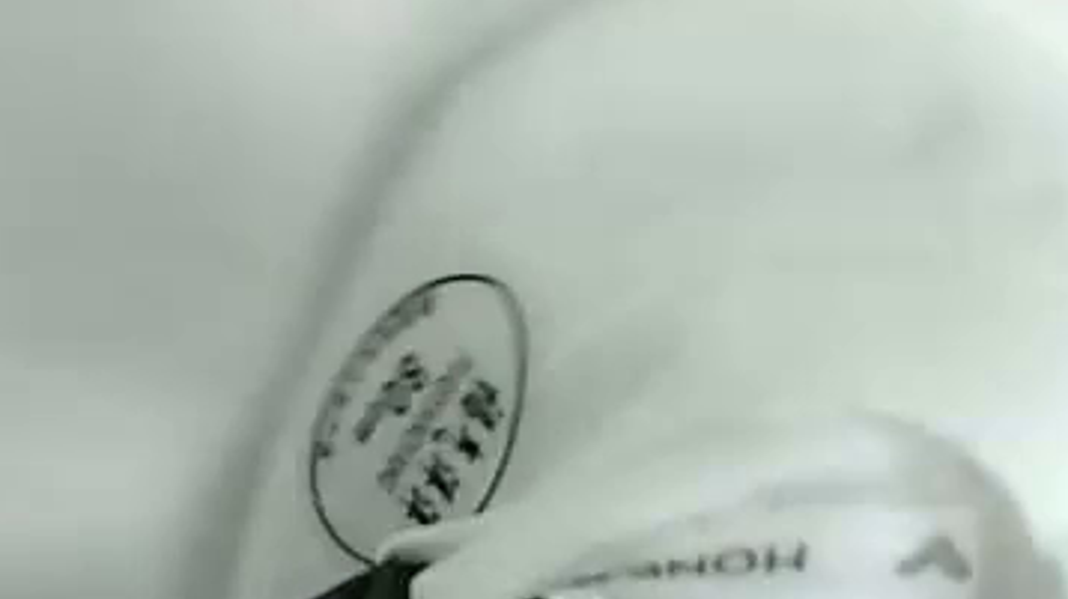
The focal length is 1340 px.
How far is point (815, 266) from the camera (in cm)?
13.3
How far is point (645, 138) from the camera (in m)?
0.134
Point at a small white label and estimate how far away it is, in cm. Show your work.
Pixel: (410, 445)
Opposite edges: (381, 545), (458, 276)
Apparent span = √((458 - 381)² + (545 - 276)²) = 280 px
True span ≈ 2.9 cm
Depth = focal length × true span / apparent span = 1340 × 2.9 / 280 = 13.9 cm
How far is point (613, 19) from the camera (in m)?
0.134
